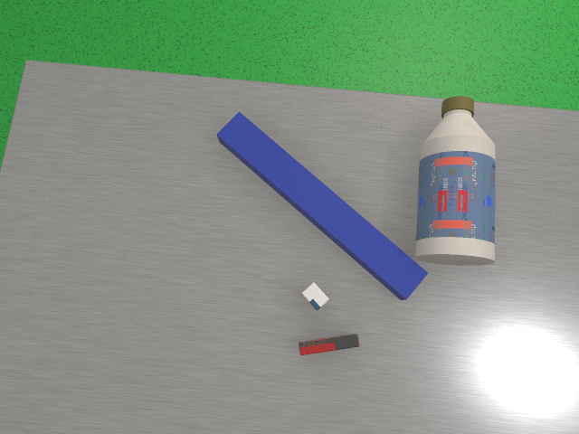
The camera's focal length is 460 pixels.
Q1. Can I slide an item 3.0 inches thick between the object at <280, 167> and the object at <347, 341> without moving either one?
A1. No.

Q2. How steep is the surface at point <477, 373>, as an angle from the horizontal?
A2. About 0 deg.

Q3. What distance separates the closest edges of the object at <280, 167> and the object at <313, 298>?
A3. About 1.9 inches.

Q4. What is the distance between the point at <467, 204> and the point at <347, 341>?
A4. About 6.3 inches.

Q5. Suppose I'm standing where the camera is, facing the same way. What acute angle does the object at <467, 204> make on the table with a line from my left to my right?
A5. About 84 deg.

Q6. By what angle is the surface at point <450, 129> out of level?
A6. About 46 deg.

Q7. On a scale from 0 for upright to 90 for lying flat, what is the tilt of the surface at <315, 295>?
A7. About 90 deg.

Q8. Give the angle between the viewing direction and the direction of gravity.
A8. About 12 deg.

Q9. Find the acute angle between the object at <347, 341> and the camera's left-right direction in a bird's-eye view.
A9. About 8 deg.

